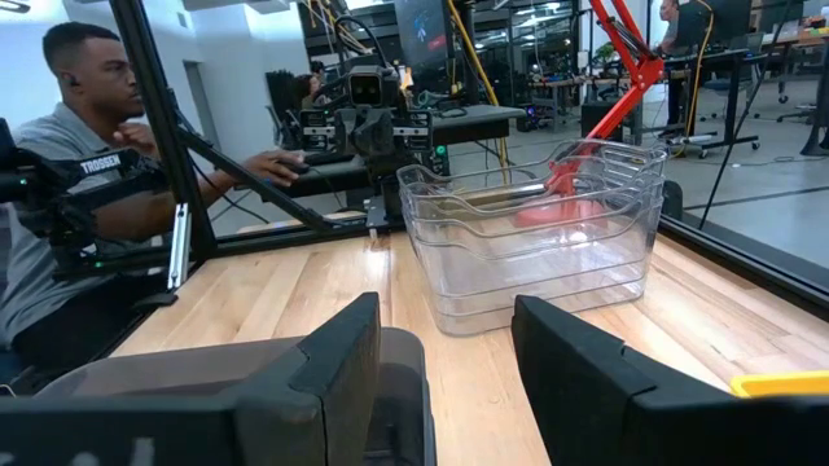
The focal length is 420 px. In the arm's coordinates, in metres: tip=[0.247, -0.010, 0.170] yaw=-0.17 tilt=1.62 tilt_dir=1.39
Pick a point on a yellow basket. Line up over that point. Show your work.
Yellow basket: pixel (798, 382)
Spot straight below the gripper: below the picture
Error right in the picture ~ 0.182 m
Error up in the picture ~ 0.089 m
Picture right, in the arm's axes = (cos(yaw), sin(yaw)) = (cos(-0.17), sin(-0.17)) = (0.986, -0.169)
Picture up, in the arm's axes = (-sin(yaw), cos(yaw)) = (0.169, 0.986)
Move = error right * picture right + error up * picture up = 0.182 * (0.986, -0.169) + 0.089 * (0.169, 0.986) = (0.194, 0.057) m
Goal = tip + move = (0.247, -0.010) + (0.194, 0.057) = (0.441, 0.047) m
Distance to move = sqrt(0.194**2 + 0.057**2) = 0.202 m
Lined up before the move (within 0.02 m)? 0.202 >= 0.02, so no
